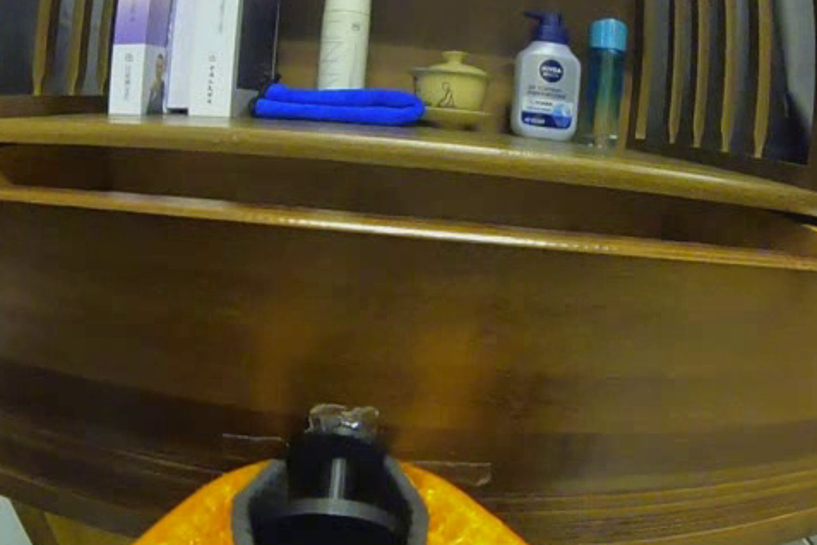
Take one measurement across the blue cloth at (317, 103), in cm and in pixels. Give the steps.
Physical span: about 13.6 cm
Edges: (254, 101), (424, 108)
Span in pixels = sqrt((424 - 254)^2 + (108 - 101)^2) = 170 px
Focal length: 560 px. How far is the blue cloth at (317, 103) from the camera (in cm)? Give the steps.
Depth = focal length * physical span / span in pixels = 560 * 13.6 / 170 = 44.8 cm
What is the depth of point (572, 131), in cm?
49.4
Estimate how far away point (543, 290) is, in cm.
14.1
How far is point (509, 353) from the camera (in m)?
0.15
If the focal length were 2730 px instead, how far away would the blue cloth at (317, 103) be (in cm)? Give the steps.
Depth = focal length * physical span / span in pixels = 2730 * 13.6 / 170 = 218.4 cm
